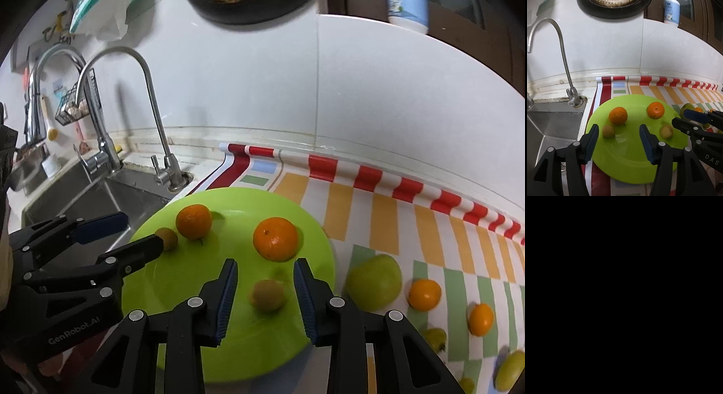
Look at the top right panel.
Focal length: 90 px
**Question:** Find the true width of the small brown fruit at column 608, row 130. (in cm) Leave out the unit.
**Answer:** 2.5

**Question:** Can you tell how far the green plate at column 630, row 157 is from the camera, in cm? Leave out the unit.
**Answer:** 14.7

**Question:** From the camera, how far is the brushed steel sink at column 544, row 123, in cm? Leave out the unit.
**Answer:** 22.2

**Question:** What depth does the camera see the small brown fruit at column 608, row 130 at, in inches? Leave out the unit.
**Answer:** 6.7

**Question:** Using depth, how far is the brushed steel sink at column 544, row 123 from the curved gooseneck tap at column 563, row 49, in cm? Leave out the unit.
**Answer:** 22.8

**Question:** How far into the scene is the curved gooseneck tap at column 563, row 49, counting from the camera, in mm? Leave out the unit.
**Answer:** 167

